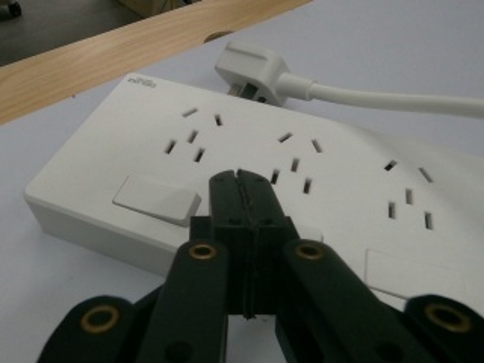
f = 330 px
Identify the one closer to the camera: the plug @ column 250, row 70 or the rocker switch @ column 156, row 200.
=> The rocker switch
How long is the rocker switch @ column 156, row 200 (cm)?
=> 2.9 centimeters
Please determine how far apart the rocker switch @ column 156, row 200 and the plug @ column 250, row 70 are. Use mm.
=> 86 millimeters
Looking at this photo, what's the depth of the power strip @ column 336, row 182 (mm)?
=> 127 millimeters
